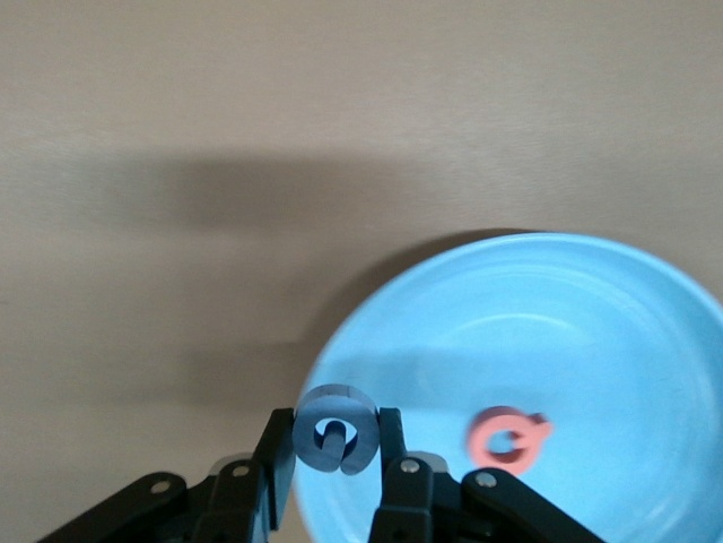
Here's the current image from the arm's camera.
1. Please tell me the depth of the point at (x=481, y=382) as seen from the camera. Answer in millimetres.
200 mm.
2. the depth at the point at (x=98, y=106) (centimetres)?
18.0 cm.
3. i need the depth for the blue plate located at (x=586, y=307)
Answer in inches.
7.4 in.
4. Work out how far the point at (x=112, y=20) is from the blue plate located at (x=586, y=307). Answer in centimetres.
22.9 cm.
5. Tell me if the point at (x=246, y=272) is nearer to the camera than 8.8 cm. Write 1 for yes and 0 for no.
0
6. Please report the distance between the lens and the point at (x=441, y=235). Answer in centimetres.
19.0 cm.
